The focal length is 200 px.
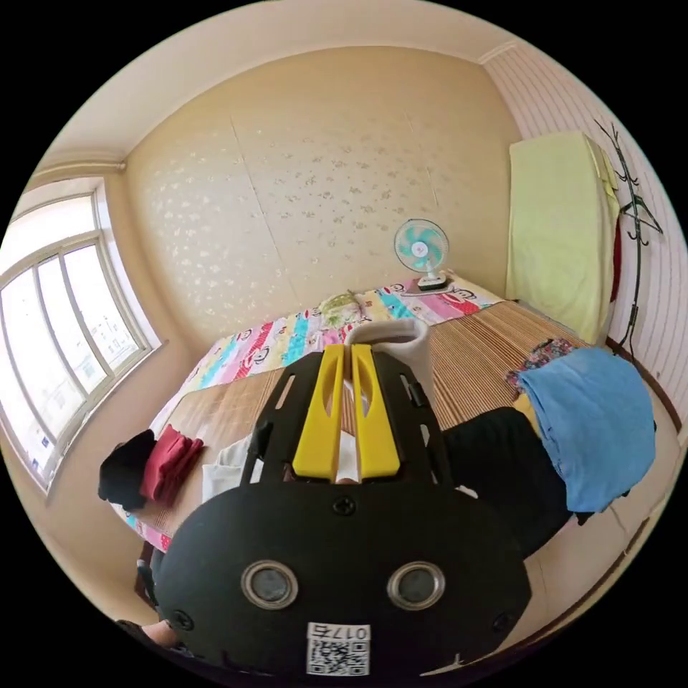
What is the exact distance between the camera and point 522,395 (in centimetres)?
38.9

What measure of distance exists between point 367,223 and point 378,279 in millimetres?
483

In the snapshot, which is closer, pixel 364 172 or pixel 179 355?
pixel 364 172

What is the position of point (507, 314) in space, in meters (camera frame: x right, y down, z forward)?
(0.864, -0.192, 0.846)

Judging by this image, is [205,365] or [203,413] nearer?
[203,413]

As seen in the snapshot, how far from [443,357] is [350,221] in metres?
1.327

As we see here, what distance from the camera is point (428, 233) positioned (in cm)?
120.1

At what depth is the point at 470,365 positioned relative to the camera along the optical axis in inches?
27.23

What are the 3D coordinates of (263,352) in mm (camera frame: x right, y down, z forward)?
(-569, 11, 1344)

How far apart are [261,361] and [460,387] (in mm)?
1124

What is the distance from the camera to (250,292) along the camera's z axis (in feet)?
5.576

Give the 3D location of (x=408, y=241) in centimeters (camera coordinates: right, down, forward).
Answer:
(46.0, -77.3, 126.9)

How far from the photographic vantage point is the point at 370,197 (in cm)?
135.5

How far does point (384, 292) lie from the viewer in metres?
1.607

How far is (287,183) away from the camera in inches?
49.95

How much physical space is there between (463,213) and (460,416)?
181.8 cm

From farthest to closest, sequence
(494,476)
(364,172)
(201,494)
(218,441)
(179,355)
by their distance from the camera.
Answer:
(179,355)
(364,172)
(218,441)
(201,494)
(494,476)

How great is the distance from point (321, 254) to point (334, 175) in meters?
0.681

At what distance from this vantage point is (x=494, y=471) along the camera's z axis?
336 millimetres

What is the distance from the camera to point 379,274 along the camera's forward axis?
165.8cm

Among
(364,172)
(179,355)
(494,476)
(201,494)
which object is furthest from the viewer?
(179,355)

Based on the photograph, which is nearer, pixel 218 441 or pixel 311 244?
pixel 218 441

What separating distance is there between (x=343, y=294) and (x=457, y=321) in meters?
0.909
